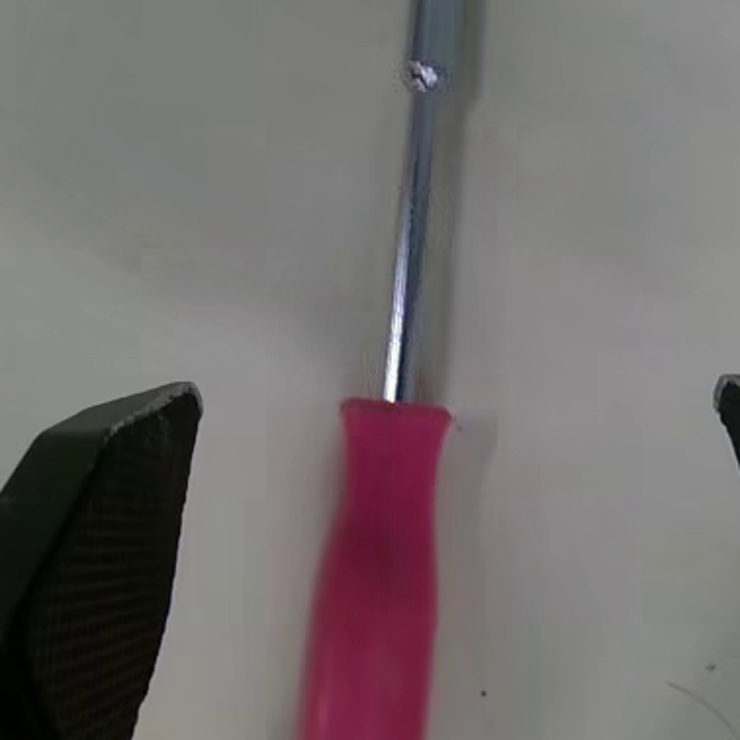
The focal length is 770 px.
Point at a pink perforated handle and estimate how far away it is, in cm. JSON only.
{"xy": [372, 635], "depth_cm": 11.1}
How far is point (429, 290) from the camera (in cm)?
12.4
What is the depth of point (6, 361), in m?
0.12
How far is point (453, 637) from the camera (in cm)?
11.6
